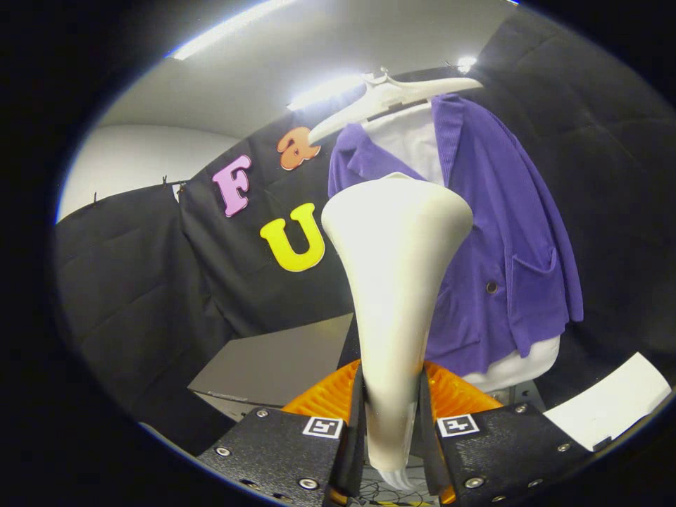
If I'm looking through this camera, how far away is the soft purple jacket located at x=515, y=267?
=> approx. 11.0 inches
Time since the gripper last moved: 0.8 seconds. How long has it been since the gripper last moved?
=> It has been 0.8 seconds since the gripper last moved.
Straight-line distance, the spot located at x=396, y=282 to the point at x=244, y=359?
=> approx. 23.1 inches
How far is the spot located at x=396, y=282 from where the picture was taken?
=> approx. 4.6 inches
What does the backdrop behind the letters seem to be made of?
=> The backdrop seems to be made of fabric.
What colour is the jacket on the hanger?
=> The jacket is purple.
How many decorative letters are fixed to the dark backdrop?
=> Three letters
